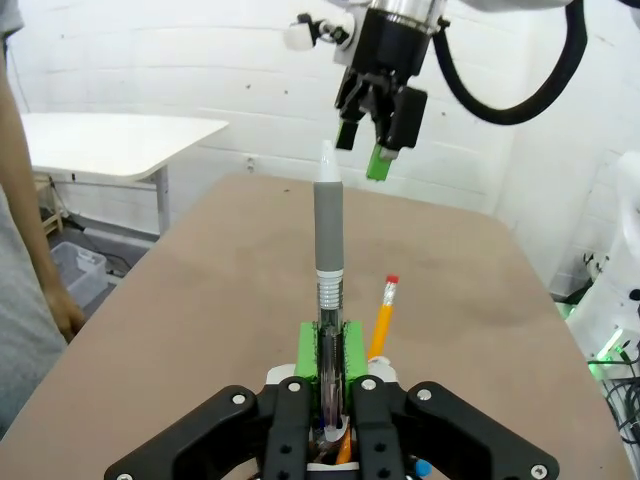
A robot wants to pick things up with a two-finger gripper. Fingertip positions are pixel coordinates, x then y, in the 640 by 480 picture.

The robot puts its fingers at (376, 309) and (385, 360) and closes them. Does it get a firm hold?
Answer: Yes

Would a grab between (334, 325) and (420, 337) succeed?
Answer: Yes

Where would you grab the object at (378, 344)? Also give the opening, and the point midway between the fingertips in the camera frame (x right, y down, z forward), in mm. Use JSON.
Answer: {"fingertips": [[355, 330], [401, 338]], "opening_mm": 29, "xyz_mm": [35, 53, 208]}

